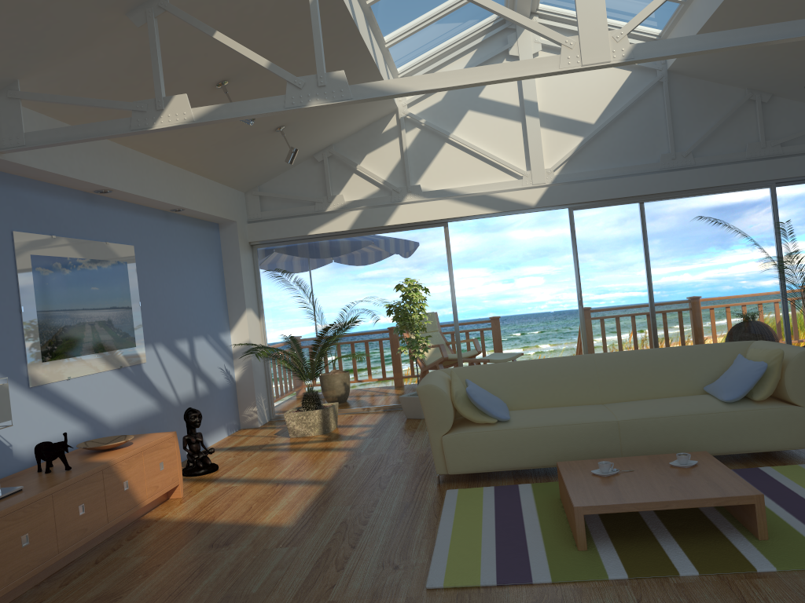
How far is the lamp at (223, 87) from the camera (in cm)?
502.4
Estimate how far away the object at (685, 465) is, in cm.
355.2
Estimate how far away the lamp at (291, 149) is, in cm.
641.2
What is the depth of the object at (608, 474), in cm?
354.9
